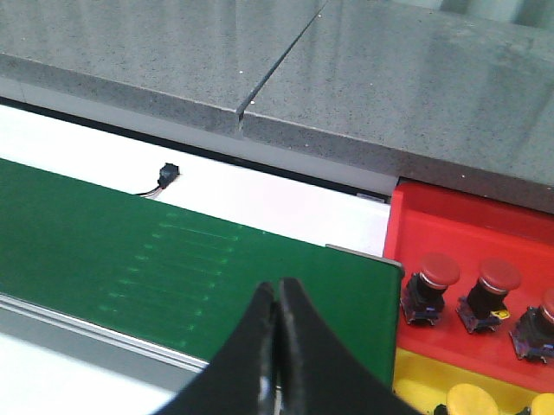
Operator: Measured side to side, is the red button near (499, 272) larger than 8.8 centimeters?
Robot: Nope.
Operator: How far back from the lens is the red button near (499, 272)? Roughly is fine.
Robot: 40 centimeters.
